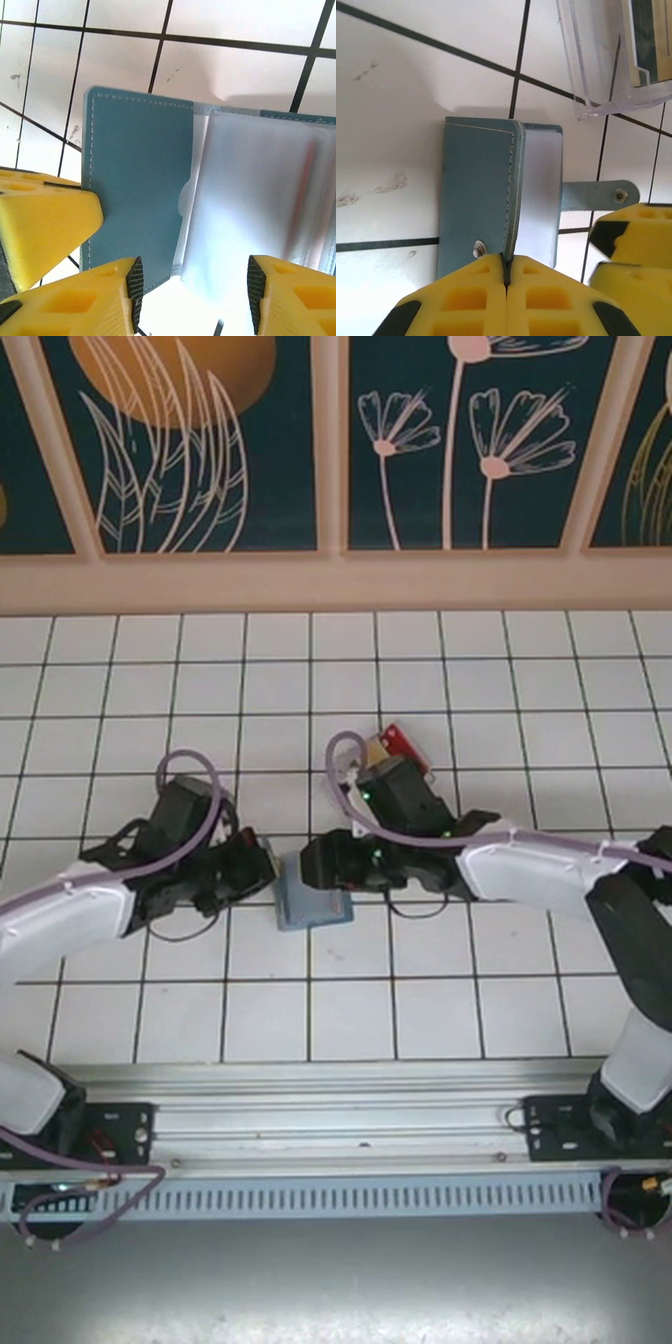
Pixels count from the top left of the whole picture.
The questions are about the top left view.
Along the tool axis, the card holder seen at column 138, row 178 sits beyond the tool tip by 5 cm.
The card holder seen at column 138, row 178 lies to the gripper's left.
